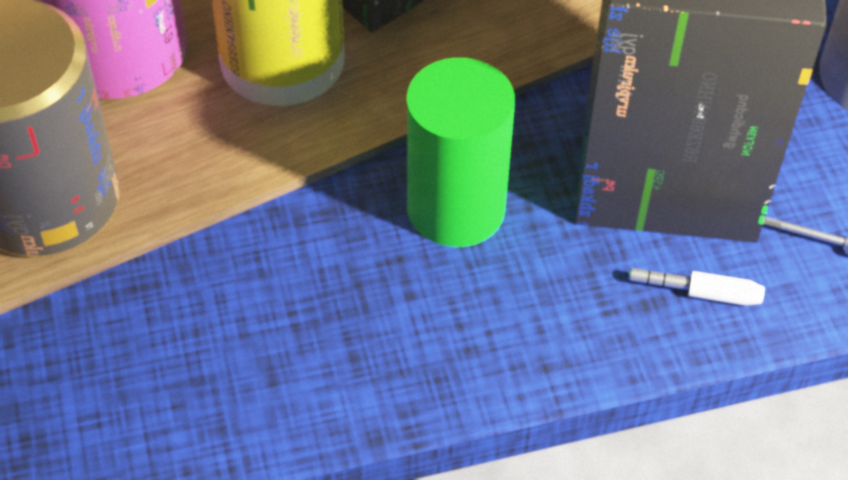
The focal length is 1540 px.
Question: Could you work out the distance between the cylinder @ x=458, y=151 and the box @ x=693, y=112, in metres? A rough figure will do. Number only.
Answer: 0.11

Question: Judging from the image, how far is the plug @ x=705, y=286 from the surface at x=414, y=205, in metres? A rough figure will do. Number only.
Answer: 0.15

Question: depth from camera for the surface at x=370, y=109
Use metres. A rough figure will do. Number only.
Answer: 0.81

